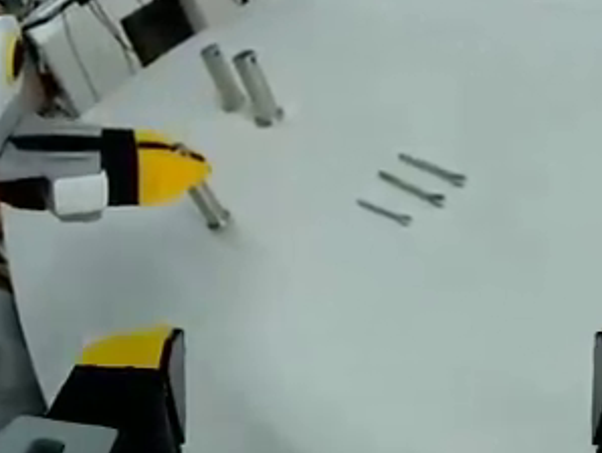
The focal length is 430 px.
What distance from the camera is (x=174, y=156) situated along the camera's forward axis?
9.23 inches

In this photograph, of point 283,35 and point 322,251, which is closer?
point 322,251

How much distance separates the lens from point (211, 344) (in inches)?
9.09

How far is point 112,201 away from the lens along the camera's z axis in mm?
218

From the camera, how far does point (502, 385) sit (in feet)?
0.528

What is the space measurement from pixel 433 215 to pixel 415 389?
10.3 cm

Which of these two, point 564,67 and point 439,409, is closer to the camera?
point 439,409

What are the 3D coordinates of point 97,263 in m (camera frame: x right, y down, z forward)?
(-0.161, 0.035, 0.315)

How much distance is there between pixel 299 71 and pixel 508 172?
0.835 feet

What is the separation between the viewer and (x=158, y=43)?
2178 millimetres

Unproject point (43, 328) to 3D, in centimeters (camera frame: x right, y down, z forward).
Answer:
(-20.2, 8.7, 28.6)

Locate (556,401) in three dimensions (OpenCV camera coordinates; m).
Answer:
(0.100, 0.078, 0.145)

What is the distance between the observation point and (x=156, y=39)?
215.1 cm

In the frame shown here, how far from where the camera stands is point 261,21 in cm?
57.1

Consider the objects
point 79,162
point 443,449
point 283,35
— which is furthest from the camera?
point 283,35

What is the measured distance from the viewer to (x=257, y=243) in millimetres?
271

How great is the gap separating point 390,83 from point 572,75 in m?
0.154

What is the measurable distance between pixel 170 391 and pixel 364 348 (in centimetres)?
13.6

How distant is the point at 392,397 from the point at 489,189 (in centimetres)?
13.2

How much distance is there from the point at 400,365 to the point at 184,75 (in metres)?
0.463

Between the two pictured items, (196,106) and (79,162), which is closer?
(79,162)

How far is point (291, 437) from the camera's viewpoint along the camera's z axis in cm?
18.1

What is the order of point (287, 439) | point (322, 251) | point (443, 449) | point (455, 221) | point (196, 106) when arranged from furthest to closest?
point (196, 106), point (322, 251), point (455, 221), point (287, 439), point (443, 449)
